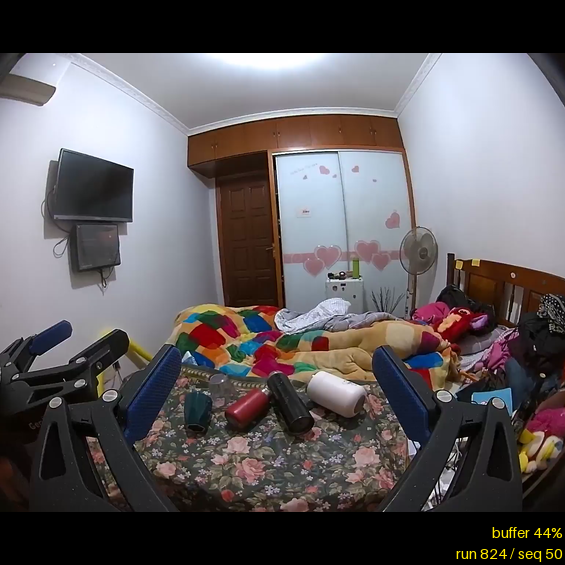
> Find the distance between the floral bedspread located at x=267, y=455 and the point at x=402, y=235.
roughly 2.38 meters
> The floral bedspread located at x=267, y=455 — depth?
roughly 0.37 meters
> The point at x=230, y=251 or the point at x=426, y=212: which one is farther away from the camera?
the point at x=230, y=251
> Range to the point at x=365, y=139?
roughly 2.01 meters
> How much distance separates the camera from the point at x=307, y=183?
roughly 2.23 meters
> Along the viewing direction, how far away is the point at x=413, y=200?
roughly 2.07 meters
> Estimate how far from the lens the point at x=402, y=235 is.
roughly 2.16 meters
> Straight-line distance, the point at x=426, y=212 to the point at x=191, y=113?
roughly 2.62 meters
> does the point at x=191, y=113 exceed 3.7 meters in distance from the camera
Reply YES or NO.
NO
